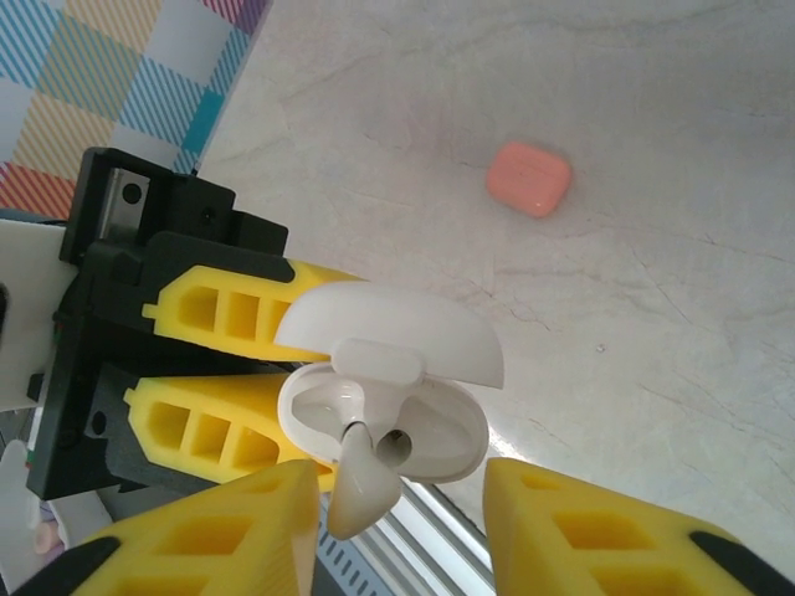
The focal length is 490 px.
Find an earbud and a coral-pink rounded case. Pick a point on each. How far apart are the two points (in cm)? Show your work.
Earbud: at (360, 491), depth ≈ 9.1 cm
Coral-pink rounded case: at (529, 178), depth ≈ 34.7 cm
Gap across the image ≈ 16.1 cm
Depth gap = 34.7 − 9.1 = 25.6 cm
Total distance = √(gap across the image² + depth gap²) = √(16.1² + 25.6²) = 30.2 cm
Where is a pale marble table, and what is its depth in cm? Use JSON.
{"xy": [696, 248], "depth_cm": 30.3}
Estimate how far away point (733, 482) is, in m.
0.281
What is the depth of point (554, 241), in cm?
35.3
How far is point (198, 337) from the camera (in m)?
0.118
